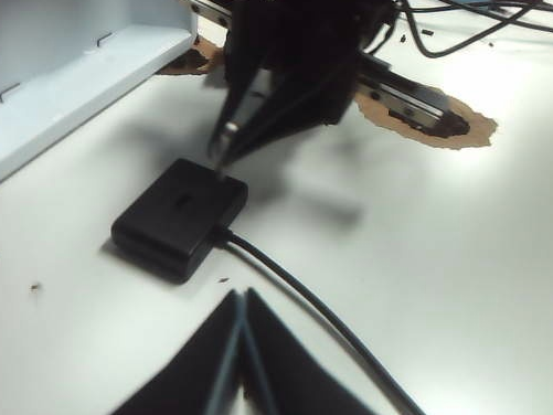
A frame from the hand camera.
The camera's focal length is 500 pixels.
the box real width: 7.3 centimeters
